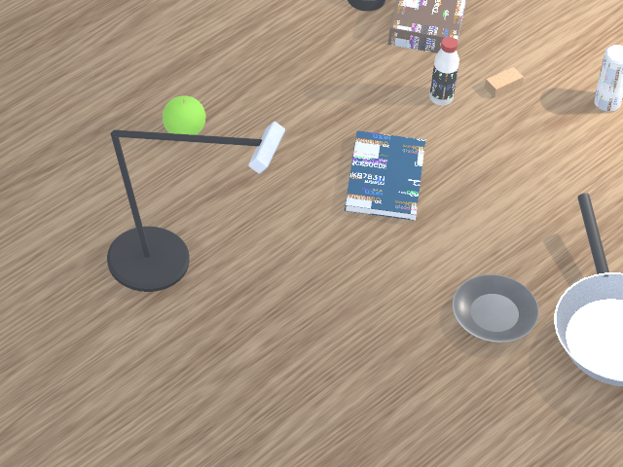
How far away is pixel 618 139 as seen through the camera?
12.360ft

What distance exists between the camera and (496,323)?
3451 millimetres

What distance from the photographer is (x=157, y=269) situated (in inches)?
136.53

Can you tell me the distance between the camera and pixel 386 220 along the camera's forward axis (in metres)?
3.598

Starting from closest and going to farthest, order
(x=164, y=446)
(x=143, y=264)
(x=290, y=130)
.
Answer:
1. (x=164, y=446)
2. (x=143, y=264)
3. (x=290, y=130)

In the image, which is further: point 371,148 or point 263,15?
point 263,15

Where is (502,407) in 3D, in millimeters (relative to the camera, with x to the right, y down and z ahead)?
(323, 293, 3339)

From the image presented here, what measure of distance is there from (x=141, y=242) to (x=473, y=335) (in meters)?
0.600

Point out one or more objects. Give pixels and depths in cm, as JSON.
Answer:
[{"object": "bottle", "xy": [445, 73], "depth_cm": 373.4}, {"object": "can", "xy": [610, 80], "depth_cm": 374.8}]

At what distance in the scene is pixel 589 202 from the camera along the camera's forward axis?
356.0 centimetres

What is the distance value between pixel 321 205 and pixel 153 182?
0.312m

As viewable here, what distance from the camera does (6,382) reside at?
3311mm

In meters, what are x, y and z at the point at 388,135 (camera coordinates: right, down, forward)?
(0.145, -0.184, 3.715)

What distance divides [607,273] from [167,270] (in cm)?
77.4

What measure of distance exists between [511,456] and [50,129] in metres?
1.080

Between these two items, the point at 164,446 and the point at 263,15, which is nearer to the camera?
the point at 164,446

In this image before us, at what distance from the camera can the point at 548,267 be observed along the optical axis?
11.640ft

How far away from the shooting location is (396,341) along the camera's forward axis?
3.416 metres
